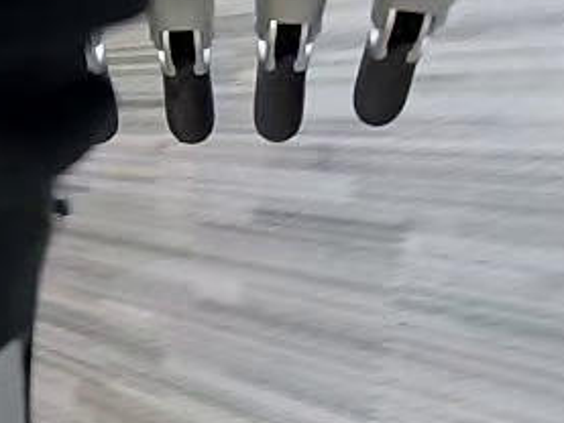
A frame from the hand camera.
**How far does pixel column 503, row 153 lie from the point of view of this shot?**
Approximately 646 mm

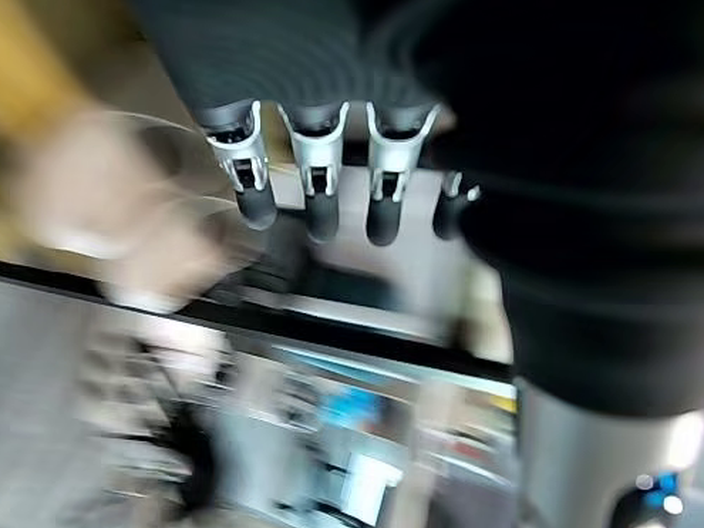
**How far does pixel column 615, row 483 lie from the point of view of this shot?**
Approximately 79 mm

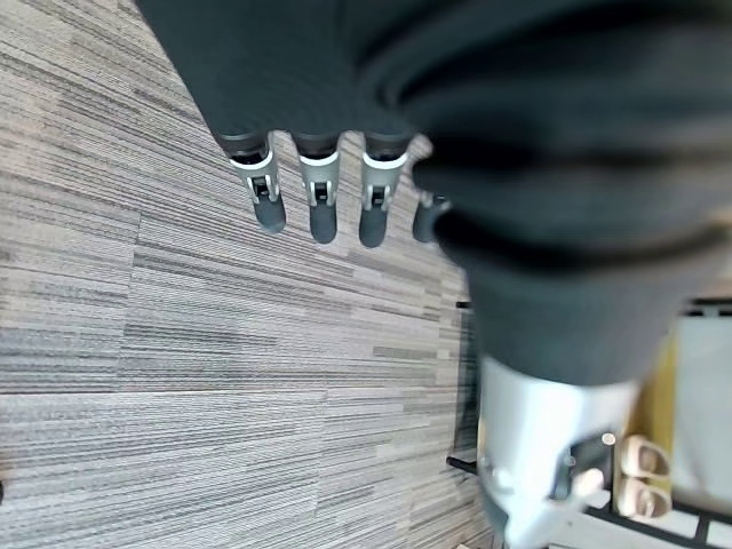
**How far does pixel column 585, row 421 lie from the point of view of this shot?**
Approximately 99 mm

